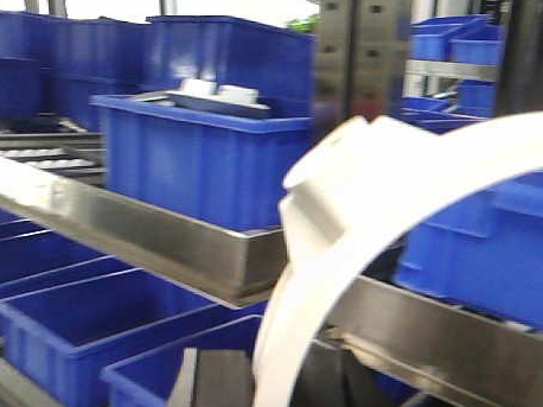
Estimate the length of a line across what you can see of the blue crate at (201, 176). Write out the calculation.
Physical size ≈ 14.8 cm
Edges: (201, 219), (202, 112)
Size in pixels = √((202 - 201)² + (219 - 112)²) = 107 px
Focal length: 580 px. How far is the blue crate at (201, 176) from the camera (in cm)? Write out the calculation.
Distance from the camera = focal length · physical size / size in pixels = 580 · 14.8 / 107 = 80.2 cm
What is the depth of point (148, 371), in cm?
135.8
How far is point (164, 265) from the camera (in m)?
0.855
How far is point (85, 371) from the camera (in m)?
1.419
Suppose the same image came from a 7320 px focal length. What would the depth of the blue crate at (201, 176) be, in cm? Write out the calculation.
Distance from the camera = focal length · physical size / size in pixels = 7320 · 14.8 / 107 = 1012.5 cm
